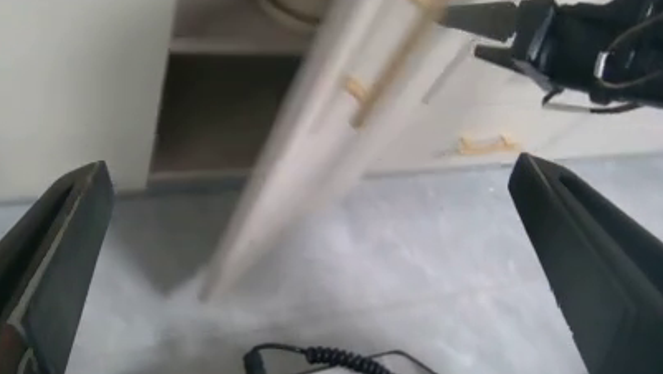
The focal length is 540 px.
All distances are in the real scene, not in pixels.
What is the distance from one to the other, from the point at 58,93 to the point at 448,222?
0.82 m

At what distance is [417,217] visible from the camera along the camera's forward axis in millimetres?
1139

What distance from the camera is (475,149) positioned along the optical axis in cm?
104.7

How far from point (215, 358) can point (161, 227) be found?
0.788 ft

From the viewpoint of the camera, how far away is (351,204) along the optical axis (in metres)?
1.10

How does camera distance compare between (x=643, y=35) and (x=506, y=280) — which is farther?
(x=506, y=280)

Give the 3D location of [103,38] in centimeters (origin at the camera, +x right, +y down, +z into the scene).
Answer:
(-23.5, -15.3, 53.7)

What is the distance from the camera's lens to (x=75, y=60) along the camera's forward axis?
0.55m

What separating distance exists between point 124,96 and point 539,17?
1.486ft

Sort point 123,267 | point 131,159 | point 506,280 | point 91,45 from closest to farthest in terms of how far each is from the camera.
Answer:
point 91,45, point 131,159, point 123,267, point 506,280

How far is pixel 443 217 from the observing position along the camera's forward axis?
3.826 feet

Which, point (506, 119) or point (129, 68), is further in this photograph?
point (506, 119)

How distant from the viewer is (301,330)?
939 millimetres

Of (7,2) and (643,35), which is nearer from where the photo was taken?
(643,35)

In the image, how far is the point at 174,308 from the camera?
86.4cm

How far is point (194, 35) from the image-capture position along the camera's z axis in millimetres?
621

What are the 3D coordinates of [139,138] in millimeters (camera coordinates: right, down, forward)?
(-259, -66, 707)

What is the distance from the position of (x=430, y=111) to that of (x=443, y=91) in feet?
0.16

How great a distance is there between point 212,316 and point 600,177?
106.0 centimetres

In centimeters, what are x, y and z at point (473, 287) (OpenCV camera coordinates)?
(28.6, 20.4, 112.8)

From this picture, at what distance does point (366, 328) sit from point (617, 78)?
2.293ft

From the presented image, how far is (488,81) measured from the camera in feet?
2.80

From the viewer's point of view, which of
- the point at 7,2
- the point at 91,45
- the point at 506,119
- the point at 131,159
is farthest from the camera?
the point at 506,119
